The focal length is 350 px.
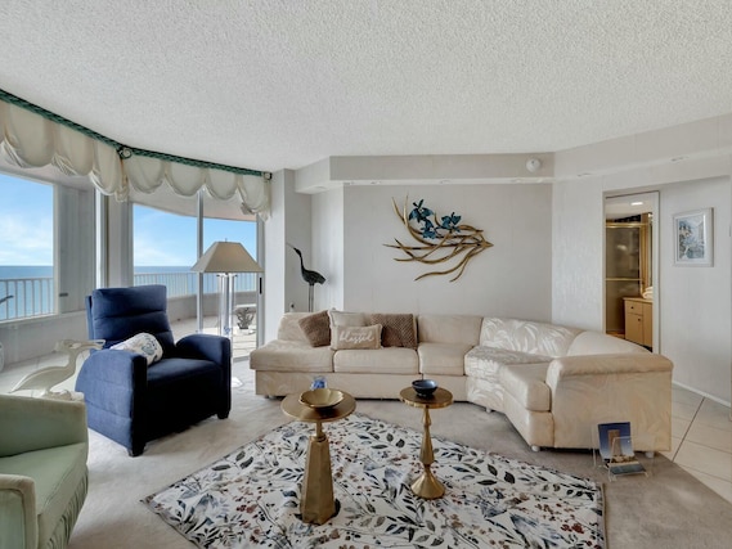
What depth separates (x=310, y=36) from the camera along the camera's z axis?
1828 millimetres

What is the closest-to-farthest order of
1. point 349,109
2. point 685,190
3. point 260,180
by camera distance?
point 349,109 < point 685,190 < point 260,180

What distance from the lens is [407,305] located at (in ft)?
13.4

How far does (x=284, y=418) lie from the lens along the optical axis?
2927 millimetres

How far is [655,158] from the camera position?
303cm

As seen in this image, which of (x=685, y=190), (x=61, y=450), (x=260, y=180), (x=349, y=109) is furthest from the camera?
(x=260, y=180)

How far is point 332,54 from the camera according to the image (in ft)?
6.49

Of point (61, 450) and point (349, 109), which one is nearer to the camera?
point (61, 450)

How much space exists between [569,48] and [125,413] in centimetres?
350

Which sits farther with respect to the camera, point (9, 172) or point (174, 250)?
point (174, 250)

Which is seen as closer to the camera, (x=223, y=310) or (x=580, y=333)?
(x=580, y=333)

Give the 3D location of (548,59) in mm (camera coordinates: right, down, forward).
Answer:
(1057, -1240, 1998)

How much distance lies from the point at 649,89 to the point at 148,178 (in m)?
4.39

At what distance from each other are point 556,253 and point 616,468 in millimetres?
2322

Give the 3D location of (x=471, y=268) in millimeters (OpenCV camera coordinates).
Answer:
(1207, -70, 3959)

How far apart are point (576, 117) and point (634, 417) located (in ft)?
7.44

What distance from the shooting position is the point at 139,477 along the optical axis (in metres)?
2.09

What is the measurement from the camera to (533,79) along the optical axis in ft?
7.27

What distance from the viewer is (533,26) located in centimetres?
172

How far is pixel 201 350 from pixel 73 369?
2.74ft

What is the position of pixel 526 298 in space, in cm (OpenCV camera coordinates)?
(181, 28, 389)

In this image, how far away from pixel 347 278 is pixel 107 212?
2.55 meters

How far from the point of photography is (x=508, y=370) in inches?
105
